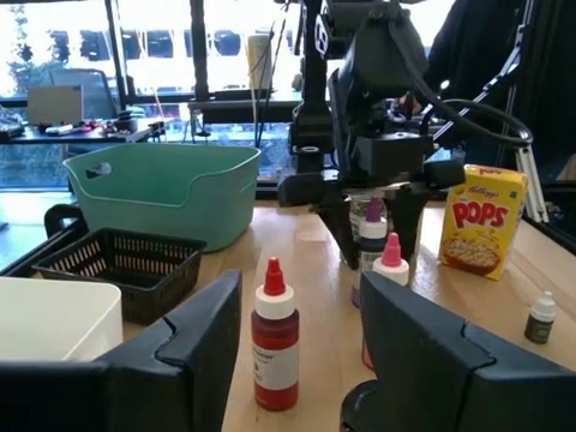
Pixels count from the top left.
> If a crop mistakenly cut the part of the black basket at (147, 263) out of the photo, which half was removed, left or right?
Left
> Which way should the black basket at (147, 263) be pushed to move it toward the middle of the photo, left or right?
Right
